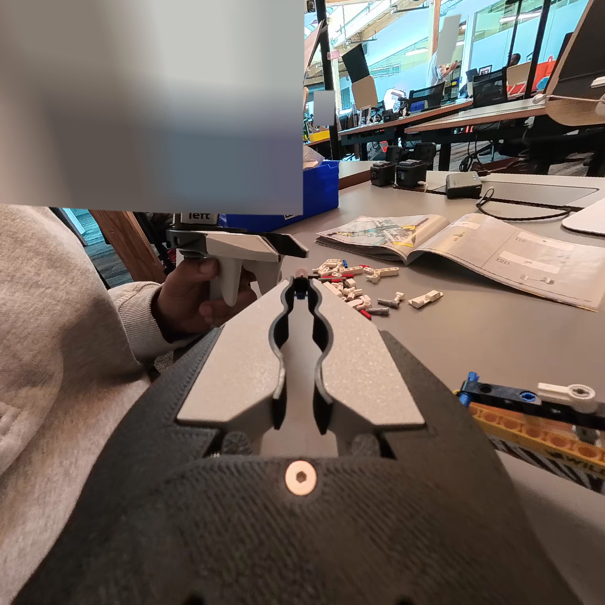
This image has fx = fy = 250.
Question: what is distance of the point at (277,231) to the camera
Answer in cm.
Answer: About 59.3 centimetres from the camera.

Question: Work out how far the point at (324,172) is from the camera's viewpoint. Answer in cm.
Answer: 57.4 centimetres.

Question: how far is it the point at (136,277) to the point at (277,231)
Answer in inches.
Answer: I get 63.0 inches.

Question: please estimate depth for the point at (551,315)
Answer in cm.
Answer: It's 22.4 centimetres away.

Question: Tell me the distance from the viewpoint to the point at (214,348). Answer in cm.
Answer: 8.6 centimetres or so.

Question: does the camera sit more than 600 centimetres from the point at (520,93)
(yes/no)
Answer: no

